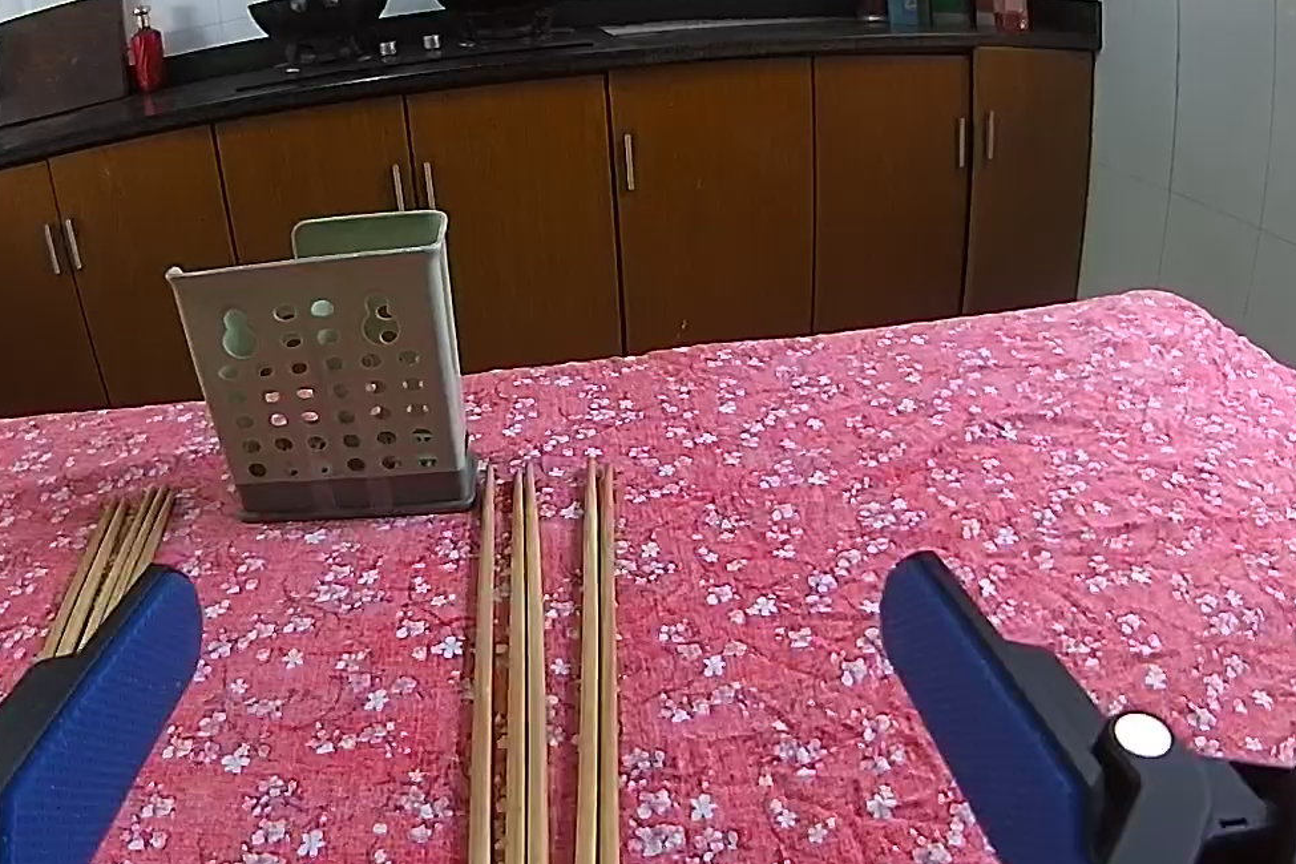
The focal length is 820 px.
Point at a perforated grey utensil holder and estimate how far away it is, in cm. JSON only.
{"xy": [327, 351], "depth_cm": 38.2}
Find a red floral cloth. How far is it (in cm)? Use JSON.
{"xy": [1220, 460], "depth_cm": 35.9}
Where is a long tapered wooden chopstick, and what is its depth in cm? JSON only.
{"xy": [489, 549], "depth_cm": 37.9}
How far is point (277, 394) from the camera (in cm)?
39.6
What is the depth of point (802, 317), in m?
1.733
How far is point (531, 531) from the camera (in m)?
0.392
